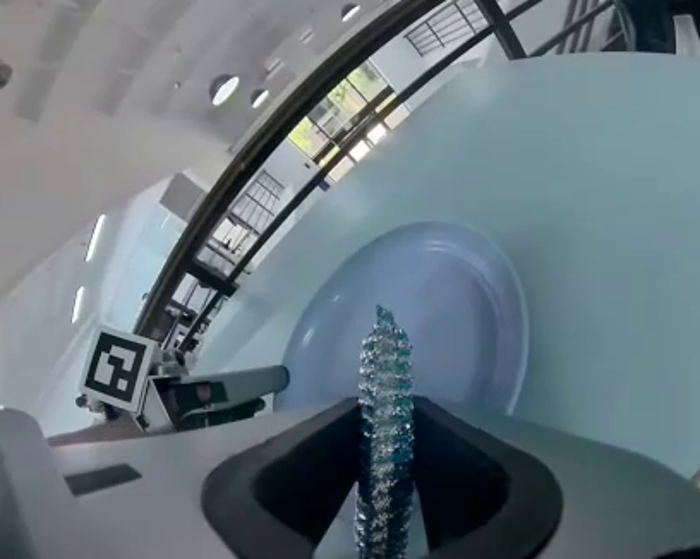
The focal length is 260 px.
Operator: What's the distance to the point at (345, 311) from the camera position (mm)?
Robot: It's 293mm away.
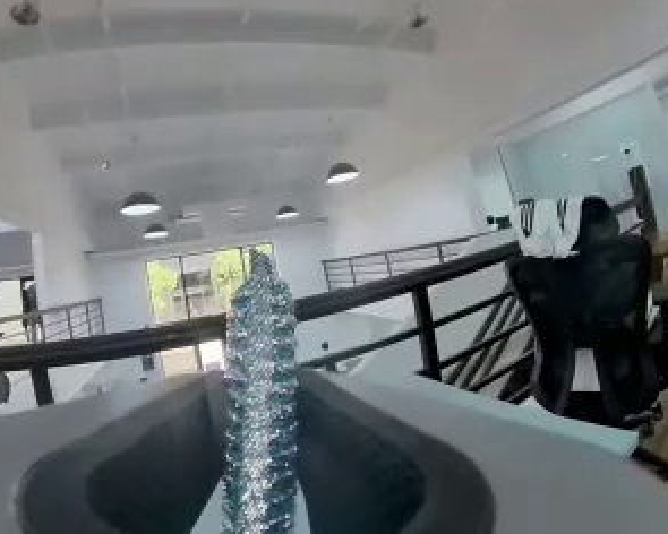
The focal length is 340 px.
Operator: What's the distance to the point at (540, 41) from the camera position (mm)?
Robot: It's 3053mm away.
